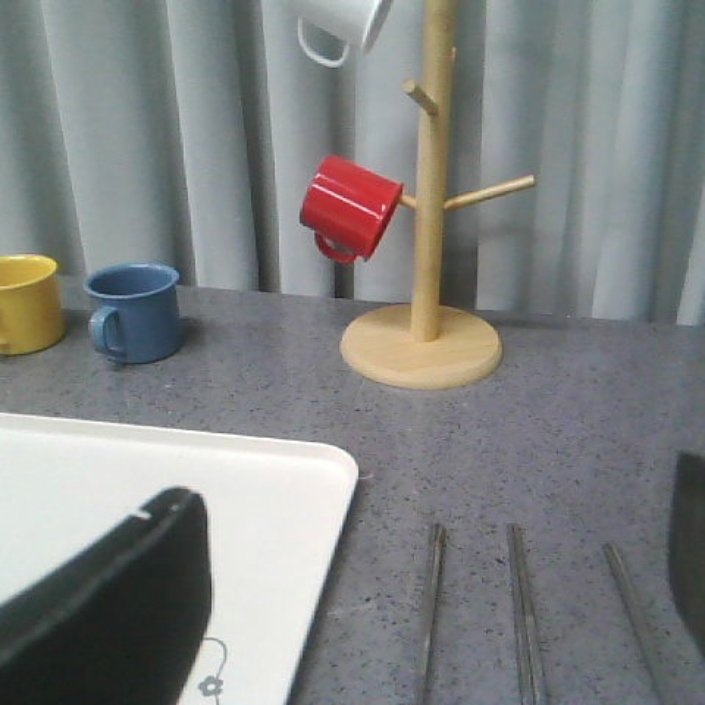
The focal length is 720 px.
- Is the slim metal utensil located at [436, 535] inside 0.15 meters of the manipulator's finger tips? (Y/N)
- N.
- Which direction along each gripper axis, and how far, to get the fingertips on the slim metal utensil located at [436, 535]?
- Left: 0.001 meters, down: 0.207 meters, forward: 0.285 meters.
